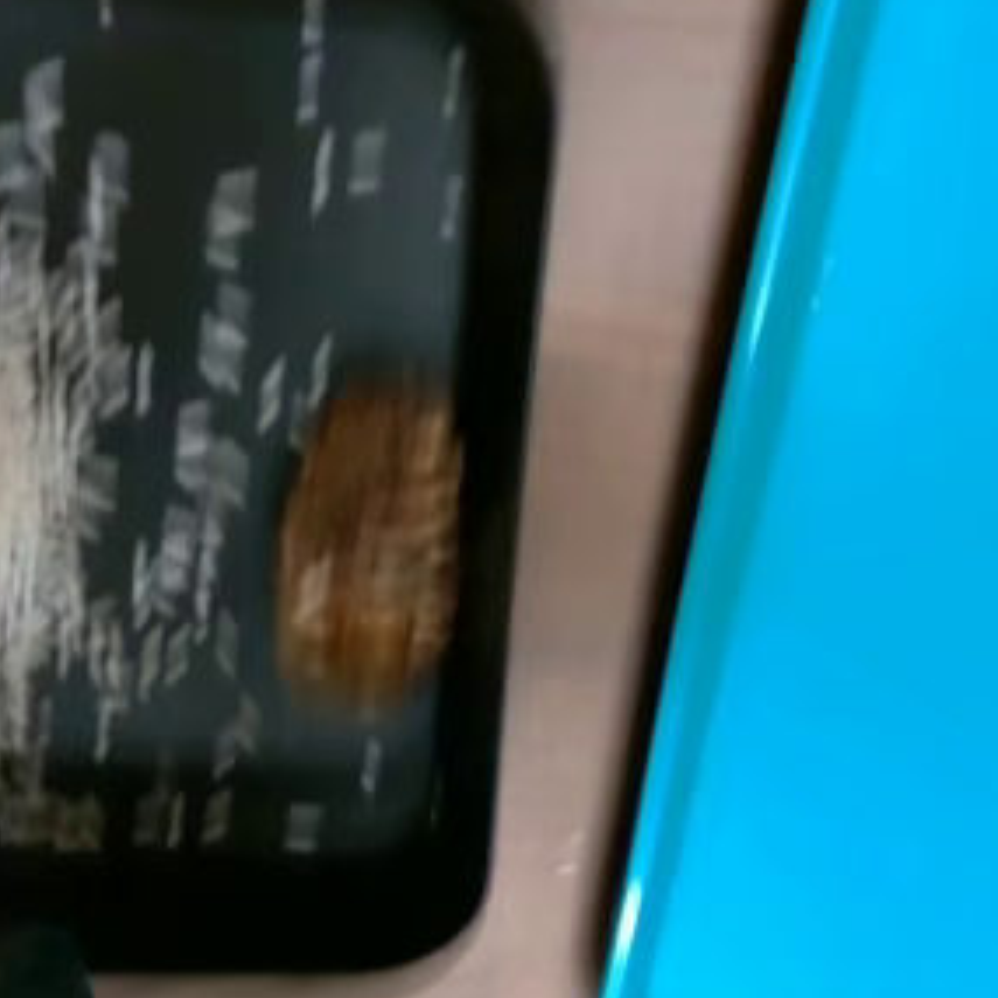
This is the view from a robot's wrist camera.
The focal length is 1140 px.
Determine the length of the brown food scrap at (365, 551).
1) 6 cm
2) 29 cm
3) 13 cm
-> 1) 6 cm
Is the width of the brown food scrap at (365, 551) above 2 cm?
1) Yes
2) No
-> 1) Yes
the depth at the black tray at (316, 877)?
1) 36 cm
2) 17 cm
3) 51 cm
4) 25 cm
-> 4) 25 cm
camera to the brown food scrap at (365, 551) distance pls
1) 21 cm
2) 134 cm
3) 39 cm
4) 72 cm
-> 1) 21 cm
